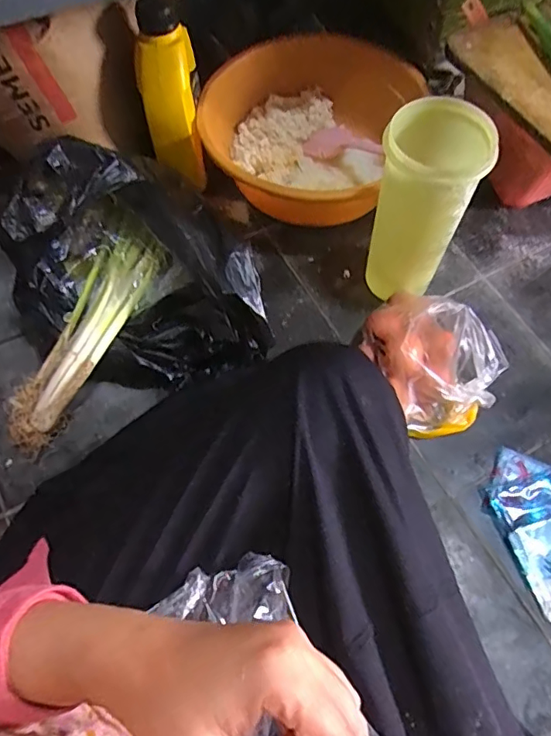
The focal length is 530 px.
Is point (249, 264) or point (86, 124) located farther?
point (86, 124)

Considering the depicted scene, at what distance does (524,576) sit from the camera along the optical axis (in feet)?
1.64

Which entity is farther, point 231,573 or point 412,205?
point 412,205

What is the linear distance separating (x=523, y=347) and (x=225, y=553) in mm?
429

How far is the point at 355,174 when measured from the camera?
2.264ft

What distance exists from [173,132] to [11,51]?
178 millimetres

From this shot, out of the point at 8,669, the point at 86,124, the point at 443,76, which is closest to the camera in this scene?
the point at 8,669

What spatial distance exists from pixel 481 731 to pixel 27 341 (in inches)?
22.38

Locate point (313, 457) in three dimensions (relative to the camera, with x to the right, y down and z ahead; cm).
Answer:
(2.6, 6.1, 35.9)

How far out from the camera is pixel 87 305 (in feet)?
1.77

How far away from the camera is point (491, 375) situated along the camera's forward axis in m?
0.54

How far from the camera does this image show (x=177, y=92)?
59.5 centimetres

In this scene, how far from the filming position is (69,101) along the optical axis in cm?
59.5

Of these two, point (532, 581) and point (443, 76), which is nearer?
point (532, 581)

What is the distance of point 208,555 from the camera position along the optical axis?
35.2 cm

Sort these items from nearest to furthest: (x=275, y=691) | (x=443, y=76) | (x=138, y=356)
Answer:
(x=275, y=691) → (x=138, y=356) → (x=443, y=76)

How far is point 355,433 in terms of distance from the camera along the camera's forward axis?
37.0cm

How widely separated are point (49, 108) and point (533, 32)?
1.801ft

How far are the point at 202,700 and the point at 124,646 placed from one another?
0.05m

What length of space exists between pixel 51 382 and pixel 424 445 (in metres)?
0.38

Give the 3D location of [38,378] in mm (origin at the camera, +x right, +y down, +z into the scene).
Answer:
(-237, 10, 526)

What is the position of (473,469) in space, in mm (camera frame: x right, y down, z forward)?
(204, 104, 543)

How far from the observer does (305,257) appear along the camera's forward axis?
2.161ft
